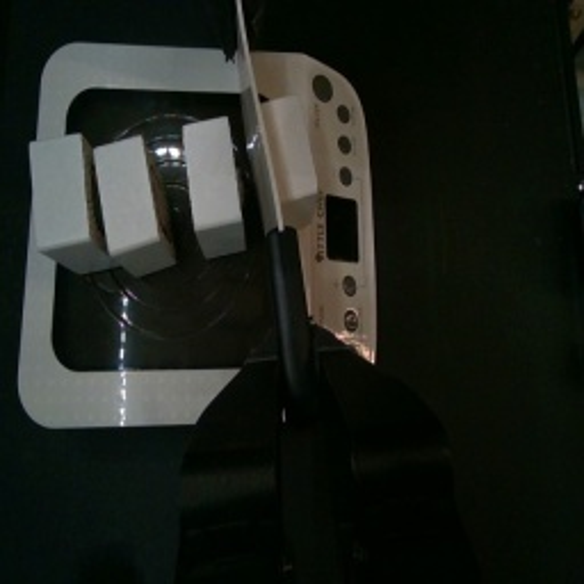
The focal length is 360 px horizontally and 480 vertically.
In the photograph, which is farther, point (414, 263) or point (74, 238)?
point (414, 263)

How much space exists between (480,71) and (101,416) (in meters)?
0.248

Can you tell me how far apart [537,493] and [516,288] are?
8.3 cm

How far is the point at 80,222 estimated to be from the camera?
0.458 ft

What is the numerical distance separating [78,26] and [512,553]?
12.15 inches

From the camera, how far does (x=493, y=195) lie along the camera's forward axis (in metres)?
0.204

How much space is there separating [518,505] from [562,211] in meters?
0.128

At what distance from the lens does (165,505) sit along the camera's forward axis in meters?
0.164

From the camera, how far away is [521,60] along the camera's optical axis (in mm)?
215

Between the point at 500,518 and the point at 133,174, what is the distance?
0.216m

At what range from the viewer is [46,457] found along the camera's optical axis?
16.5cm

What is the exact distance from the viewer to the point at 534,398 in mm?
194

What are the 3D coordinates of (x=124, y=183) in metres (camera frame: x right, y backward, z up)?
(-0.068, -0.142, 0.033)

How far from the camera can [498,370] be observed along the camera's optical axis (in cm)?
19.4

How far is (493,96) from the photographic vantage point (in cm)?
21.1

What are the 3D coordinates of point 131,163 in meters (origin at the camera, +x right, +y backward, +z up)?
(-0.065, -0.143, 0.040)

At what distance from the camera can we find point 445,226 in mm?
200

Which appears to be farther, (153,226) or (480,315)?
(480,315)

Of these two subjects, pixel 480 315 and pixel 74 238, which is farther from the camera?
pixel 480 315

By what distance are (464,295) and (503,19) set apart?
133 millimetres

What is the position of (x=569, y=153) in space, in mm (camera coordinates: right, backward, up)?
(165, -211, 63)
